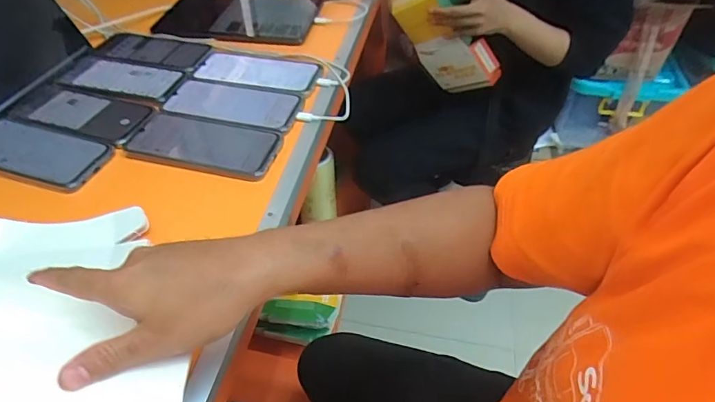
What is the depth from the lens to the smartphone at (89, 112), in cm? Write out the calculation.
Edges: (22, 101), (138, 129)
Real size across the view ≈ 15.0 cm
Apparent size = sqrt((138 - 22)^2 + (129 - 101)^2) = 119 px
Focal length ≈ 470 px
Depth = focal length * real size / apparent size = 470 * 15.0 / 119 = 59.2 cm
